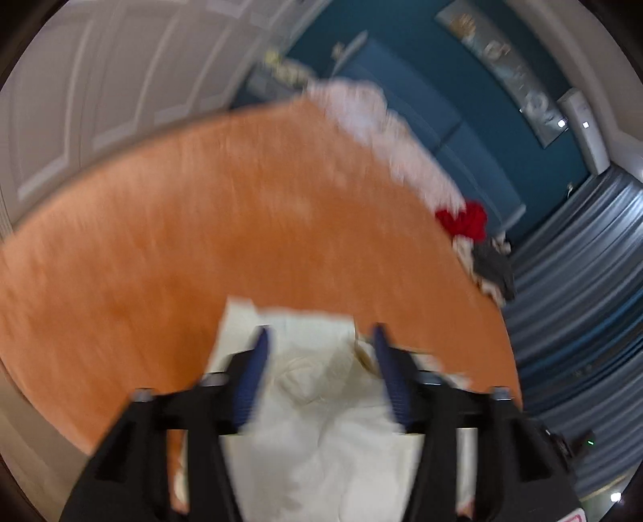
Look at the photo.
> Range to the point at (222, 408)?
The point at (222, 408) has a depth from the camera of 6.4 centimetres.
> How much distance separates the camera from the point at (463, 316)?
The point at (463, 316) has a depth from the camera of 80.5 centimetres.
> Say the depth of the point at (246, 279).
From where the picture was taken, the point at (246, 279) is about 35.0 centimetres away.
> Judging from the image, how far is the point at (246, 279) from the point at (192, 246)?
The Euclidean distance from the point at (246, 279) to the point at (192, 246) measures 9.4 centimetres.
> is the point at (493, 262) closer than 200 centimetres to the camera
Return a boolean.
true
